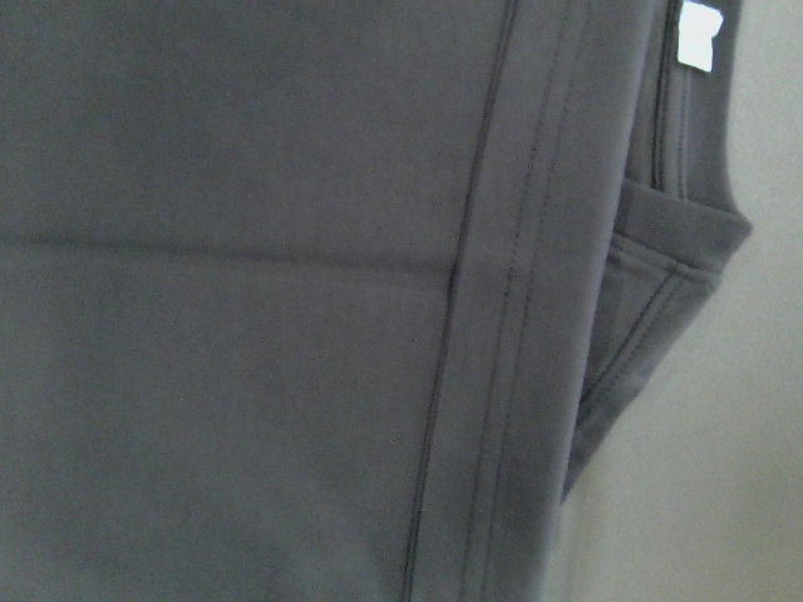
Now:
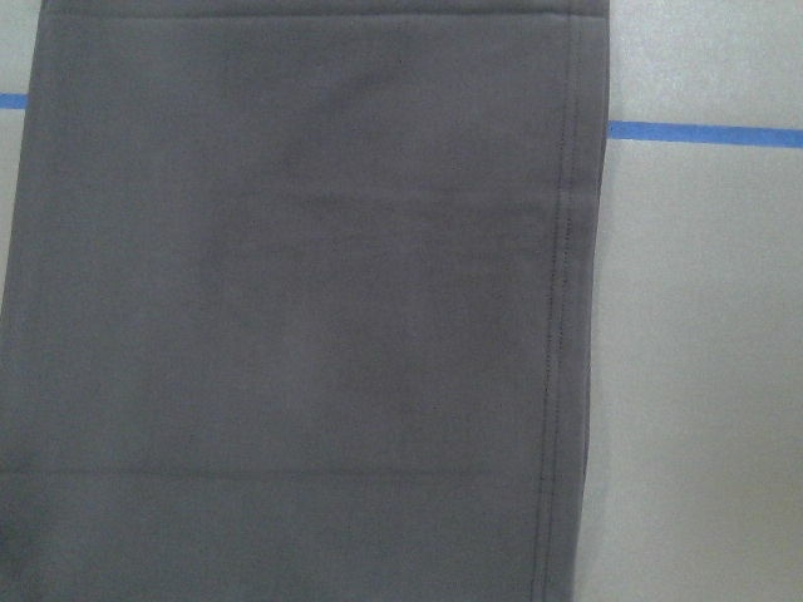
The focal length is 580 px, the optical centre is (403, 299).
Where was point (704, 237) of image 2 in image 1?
out of view
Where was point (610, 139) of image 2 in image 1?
out of view
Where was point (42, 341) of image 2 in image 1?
out of view
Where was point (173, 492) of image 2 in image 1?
out of view
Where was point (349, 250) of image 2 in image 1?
out of view
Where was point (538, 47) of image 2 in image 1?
out of view
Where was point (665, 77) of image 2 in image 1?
out of view
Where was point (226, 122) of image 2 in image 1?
out of view
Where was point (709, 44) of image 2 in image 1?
out of view
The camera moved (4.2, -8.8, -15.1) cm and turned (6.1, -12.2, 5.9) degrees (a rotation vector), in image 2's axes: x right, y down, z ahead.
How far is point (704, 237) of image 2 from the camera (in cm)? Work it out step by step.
In image 1: out of view, so can't triangulate
Depth ≈ 30.6 cm
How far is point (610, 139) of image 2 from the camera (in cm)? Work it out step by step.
In image 1: out of view, so can't triangulate
Depth ≈ 31.7 cm
